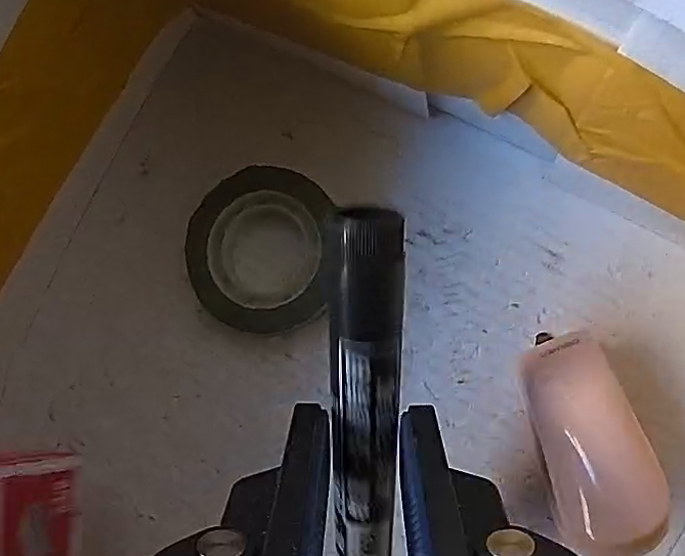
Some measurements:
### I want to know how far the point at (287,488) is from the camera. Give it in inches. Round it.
The depth is 4 in.

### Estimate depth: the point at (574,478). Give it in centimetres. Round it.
That's 13 cm.

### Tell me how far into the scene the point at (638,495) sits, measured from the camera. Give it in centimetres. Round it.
Looks like 12 cm.

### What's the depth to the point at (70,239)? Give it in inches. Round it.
It's 8 in away.

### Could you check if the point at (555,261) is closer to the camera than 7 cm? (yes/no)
No

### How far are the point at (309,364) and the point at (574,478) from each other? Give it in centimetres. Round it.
Roughly 8 cm in a straight line.

